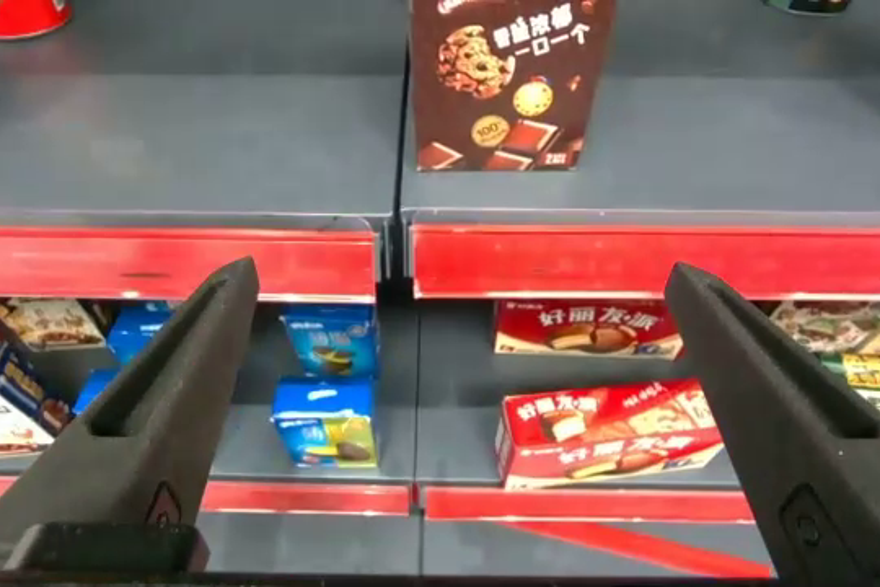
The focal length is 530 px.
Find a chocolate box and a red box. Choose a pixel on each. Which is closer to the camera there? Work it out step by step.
Chocolate box: pixel (507, 54), depth: about 28.5 cm
Red box: pixel (616, 431), depth: about 54.9 cm
Comparison: 28.5 < 54.9
Answer: chocolate box
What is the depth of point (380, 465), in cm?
64.0
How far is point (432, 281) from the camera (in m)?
0.321
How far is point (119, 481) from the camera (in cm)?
6.9
